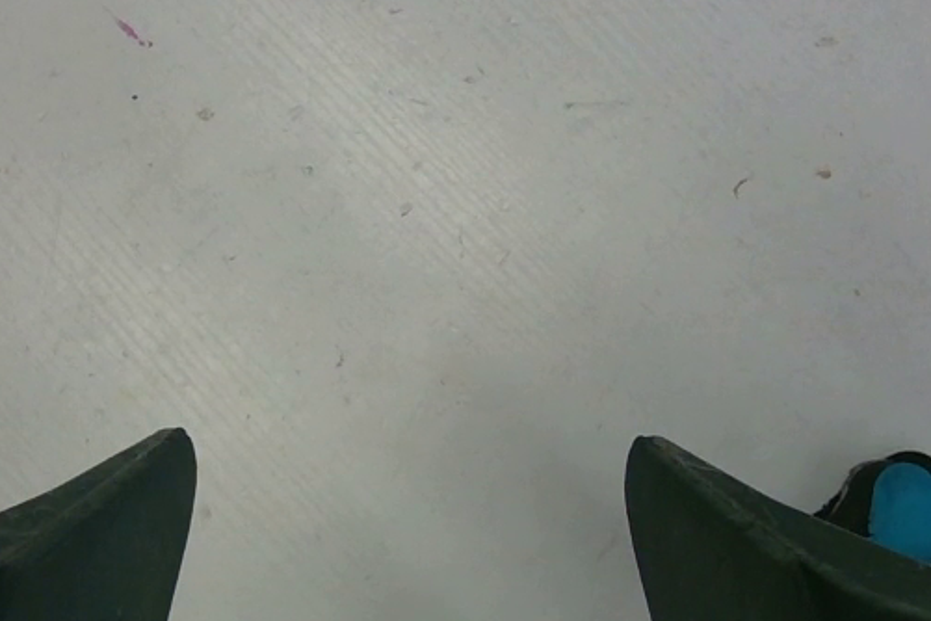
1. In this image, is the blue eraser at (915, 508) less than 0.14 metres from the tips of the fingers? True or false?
False.
